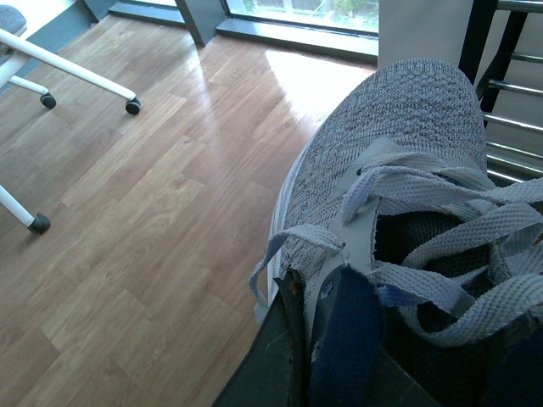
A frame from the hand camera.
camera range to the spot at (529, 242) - 3.7 inches
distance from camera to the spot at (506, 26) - 16.4 inches
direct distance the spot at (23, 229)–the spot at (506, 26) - 52.5 inches
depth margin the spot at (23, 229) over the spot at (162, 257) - 8.1 inches
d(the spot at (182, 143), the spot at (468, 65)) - 34.4 inches
